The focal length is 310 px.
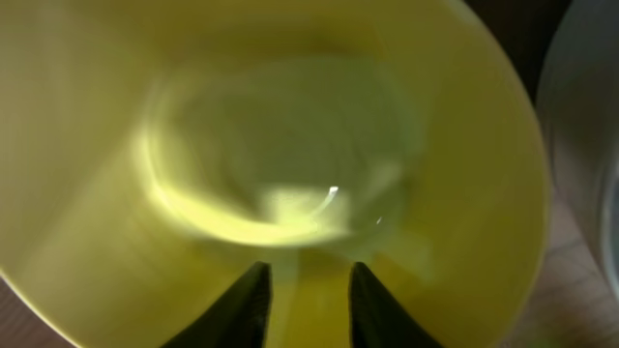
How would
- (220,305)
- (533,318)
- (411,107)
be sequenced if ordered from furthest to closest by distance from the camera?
(533,318), (411,107), (220,305)

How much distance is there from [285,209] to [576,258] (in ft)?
0.33

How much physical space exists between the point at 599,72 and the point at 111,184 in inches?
5.58

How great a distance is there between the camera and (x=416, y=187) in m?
0.10

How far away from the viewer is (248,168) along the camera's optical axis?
0.345 feet

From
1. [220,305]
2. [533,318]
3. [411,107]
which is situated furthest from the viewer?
[533,318]

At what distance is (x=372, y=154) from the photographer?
9.8 centimetres

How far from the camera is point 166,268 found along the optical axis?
108 mm

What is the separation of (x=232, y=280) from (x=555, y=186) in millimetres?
112

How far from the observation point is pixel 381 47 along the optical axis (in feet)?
0.28

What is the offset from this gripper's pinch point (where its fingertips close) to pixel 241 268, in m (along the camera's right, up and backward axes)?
(-0.024, -0.001, -0.024)

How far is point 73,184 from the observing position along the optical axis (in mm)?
91

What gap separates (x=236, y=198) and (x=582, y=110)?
10.6 centimetres

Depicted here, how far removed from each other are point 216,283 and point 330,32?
0.09 meters

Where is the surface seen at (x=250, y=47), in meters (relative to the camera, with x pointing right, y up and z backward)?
(-0.016, 0.035, -0.089)

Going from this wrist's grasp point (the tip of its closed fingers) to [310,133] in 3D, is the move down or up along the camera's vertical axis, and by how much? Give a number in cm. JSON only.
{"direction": "up", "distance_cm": 4.7}

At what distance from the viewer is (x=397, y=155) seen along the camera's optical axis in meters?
0.10

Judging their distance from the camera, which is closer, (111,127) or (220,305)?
(220,305)

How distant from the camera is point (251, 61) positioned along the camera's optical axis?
9.0cm

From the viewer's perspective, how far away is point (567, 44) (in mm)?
79

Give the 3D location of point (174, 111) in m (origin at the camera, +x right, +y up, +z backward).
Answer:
(-0.042, 0.020, -0.100)

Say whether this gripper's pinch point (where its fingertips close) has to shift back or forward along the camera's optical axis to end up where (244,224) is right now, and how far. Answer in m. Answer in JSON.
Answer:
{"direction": "forward", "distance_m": 0.020}

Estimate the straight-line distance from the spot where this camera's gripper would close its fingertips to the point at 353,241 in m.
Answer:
0.03

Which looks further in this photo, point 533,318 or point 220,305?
point 533,318

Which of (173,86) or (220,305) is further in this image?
(173,86)

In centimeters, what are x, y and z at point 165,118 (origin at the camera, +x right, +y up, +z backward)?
(-4.6, 1.8, -10.1)

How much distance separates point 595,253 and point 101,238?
0.16m
